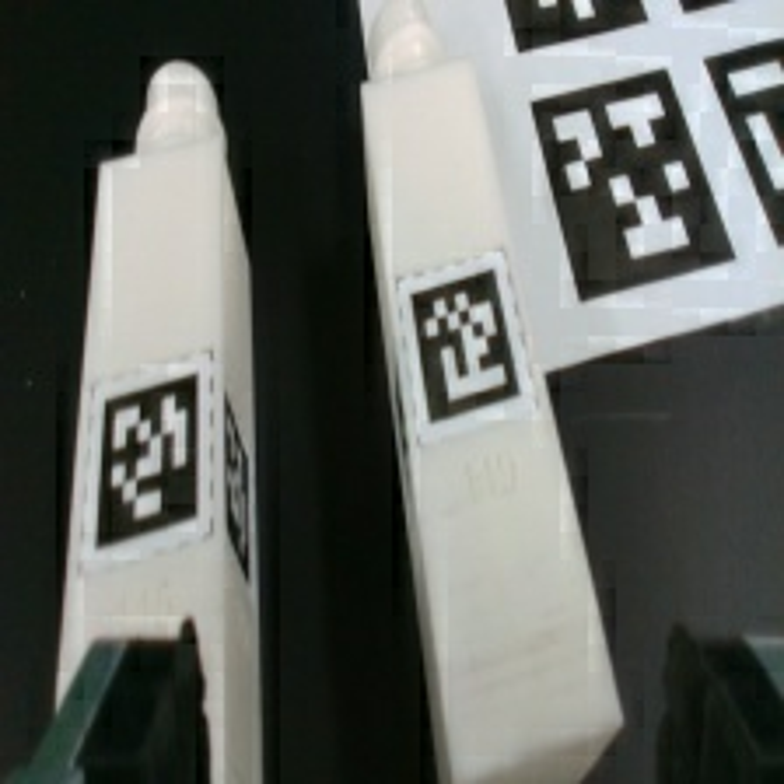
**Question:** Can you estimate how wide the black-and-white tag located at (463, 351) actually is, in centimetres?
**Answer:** 2.6

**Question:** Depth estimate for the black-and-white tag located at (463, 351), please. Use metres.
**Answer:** 0.120

